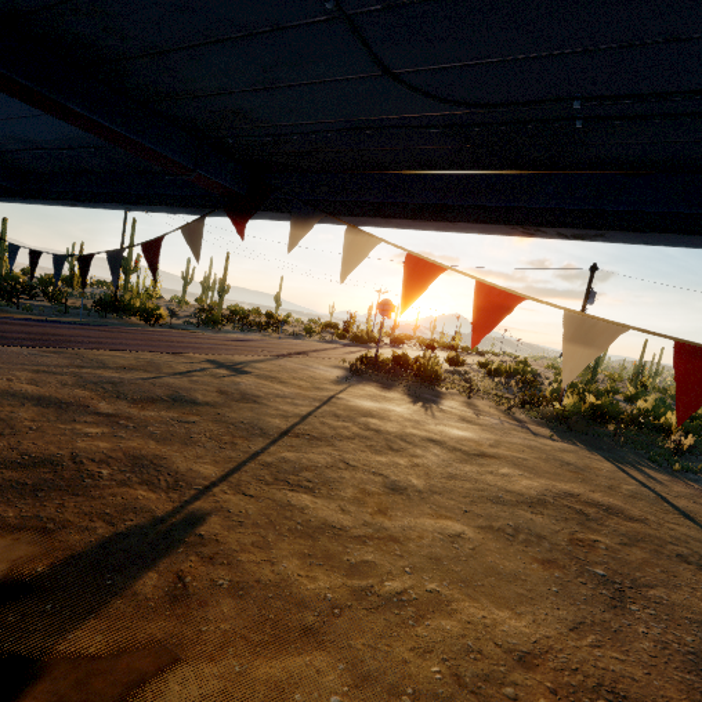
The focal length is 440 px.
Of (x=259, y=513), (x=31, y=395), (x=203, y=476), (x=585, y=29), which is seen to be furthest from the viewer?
(x=31, y=395)

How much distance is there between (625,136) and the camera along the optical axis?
1.96m

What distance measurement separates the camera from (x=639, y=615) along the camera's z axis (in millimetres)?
5997

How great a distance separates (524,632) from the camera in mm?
5148

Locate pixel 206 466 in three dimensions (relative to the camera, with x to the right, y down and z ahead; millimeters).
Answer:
(-2829, 2297, 8586)

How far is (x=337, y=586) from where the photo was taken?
5.47 m

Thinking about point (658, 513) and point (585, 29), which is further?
point (658, 513)

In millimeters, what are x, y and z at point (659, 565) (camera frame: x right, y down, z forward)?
(5696, 3975, 7738)

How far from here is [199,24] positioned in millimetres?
1816

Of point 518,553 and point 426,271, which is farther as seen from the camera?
point 518,553

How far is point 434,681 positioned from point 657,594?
481 centimetres

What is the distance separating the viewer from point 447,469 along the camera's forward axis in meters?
11.2

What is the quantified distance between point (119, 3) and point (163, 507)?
6450 millimetres

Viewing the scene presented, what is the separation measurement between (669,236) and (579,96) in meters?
0.91

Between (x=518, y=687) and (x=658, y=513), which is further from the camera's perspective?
(x=658, y=513)

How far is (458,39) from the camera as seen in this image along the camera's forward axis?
1589mm

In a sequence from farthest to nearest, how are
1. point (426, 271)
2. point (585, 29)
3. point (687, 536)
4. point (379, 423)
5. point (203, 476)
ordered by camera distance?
point (379, 423) → point (687, 536) → point (203, 476) → point (426, 271) → point (585, 29)

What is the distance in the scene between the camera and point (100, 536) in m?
5.68

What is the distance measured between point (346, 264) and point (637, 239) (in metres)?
1.66

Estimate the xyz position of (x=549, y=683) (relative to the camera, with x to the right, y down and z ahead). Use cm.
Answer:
(210, 352, 436)

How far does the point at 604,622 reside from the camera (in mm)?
5686

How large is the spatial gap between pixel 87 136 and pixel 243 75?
2.04 meters

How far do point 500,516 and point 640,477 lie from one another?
8.77 meters
